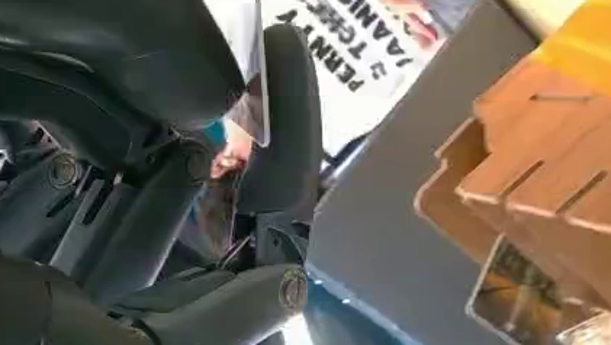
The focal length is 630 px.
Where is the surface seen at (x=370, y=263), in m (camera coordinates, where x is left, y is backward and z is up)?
(-0.051, -0.513, -0.072)

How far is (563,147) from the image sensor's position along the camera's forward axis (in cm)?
25.3

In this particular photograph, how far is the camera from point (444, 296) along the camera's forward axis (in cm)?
54.9

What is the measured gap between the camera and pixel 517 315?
1.043ft

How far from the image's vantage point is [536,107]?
27.3 centimetres

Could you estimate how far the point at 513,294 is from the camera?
12.40 inches

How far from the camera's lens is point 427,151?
50.3 cm

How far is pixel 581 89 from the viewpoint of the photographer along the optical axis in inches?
10.37

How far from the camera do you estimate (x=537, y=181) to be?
252 millimetres

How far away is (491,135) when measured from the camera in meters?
0.280

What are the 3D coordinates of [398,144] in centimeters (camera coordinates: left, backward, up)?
(-7.0, -49.2, 2.2)

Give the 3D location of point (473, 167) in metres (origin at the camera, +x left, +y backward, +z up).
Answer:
(-0.077, -0.298, 0.003)
